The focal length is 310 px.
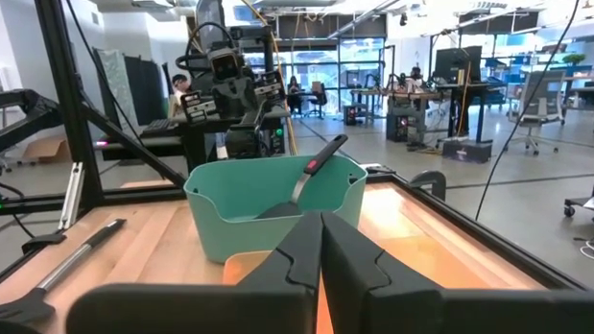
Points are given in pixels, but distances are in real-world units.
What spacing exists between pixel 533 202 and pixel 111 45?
19.107 ft

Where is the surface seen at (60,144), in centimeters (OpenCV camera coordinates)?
(-321.5, -30.7, 415.6)

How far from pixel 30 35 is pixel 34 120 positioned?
176.70 inches

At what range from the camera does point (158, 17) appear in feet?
16.30

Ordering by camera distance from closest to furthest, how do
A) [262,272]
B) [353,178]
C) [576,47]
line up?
[262,272], [353,178], [576,47]

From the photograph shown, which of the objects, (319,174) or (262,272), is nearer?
(262,272)

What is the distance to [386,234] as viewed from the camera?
52.6 cm

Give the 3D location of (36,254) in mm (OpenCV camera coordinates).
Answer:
(-430, 145, 501)

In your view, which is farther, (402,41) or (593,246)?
(402,41)

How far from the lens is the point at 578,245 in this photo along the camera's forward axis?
192.5 cm

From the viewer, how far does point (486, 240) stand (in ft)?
1.57

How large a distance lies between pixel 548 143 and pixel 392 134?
205.1 cm

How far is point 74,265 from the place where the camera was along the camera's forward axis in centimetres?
46.0

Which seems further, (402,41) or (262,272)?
(402,41)

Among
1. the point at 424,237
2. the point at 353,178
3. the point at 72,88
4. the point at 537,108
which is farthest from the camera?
the point at 537,108

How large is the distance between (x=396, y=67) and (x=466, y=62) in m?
1.67

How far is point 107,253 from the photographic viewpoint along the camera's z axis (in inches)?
19.52

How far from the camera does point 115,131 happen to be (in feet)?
2.30

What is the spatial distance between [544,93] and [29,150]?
21.713 ft

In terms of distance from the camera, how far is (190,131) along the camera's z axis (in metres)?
1.16

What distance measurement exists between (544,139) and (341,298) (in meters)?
5.58

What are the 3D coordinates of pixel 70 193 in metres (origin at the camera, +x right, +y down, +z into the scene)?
(-0.469, 0.055, 0.632)

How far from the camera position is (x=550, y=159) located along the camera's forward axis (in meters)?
3.66
